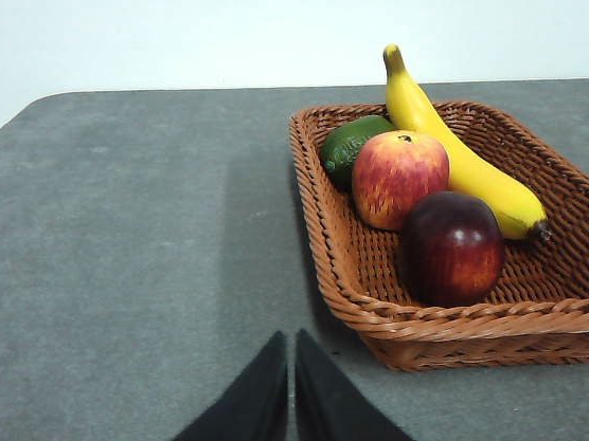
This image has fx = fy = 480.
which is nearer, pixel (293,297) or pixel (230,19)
Pixel (293,297)

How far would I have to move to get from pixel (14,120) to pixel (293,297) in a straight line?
0.487 m

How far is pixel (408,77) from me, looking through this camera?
0.416 m

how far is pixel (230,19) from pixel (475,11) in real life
0.339 m

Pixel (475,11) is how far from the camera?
0.680 m

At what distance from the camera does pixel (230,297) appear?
0.318 m

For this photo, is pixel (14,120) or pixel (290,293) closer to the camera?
Pixel (290,293)

